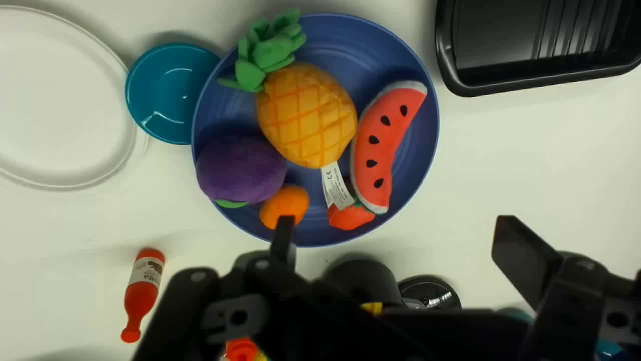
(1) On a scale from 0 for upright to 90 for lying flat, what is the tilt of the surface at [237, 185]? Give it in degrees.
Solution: 78
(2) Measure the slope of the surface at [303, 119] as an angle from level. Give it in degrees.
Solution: 12
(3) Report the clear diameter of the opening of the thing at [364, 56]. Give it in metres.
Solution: 0.241
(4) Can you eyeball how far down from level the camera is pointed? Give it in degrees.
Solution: 59
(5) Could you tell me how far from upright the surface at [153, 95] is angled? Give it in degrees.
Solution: 75
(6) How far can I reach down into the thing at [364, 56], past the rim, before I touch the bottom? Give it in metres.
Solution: 0.025
